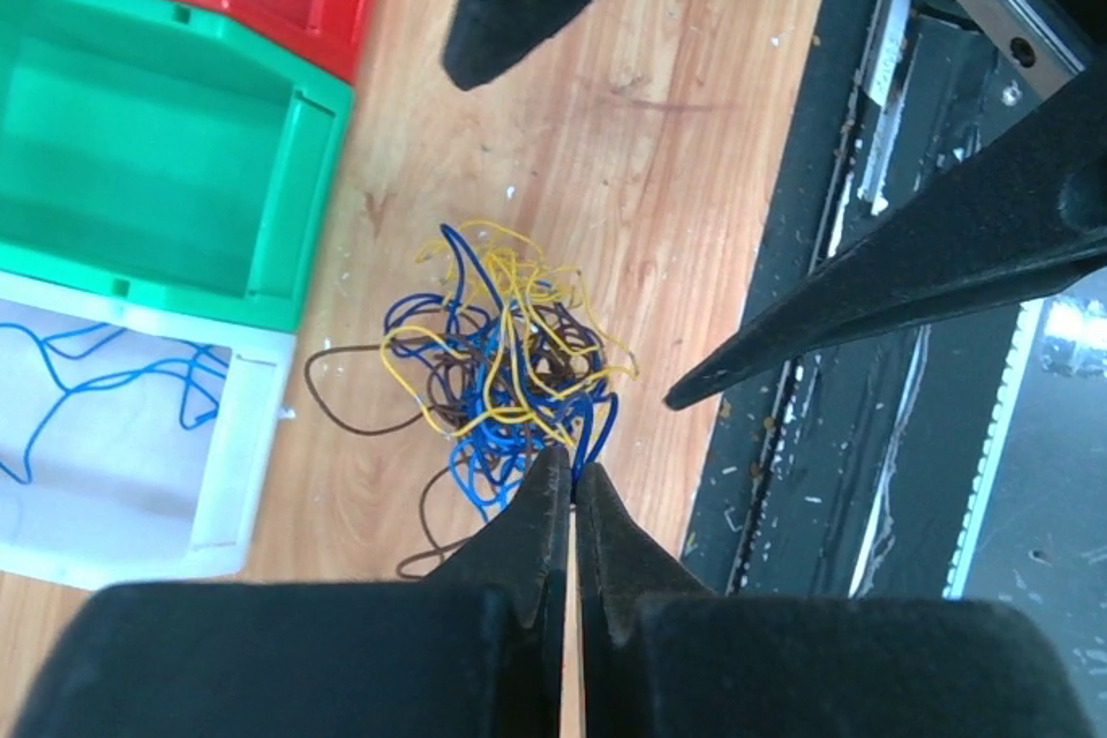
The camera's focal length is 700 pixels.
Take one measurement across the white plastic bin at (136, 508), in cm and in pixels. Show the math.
Physical size ≈ 11.9 cm
Opposite edges: (23, 573), (86, 293)
Apparent size = √((86 - 23)² + (573 - 293)²) = 287 px
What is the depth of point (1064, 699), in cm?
3.2
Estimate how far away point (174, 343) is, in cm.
35.6
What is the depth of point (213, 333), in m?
0.30
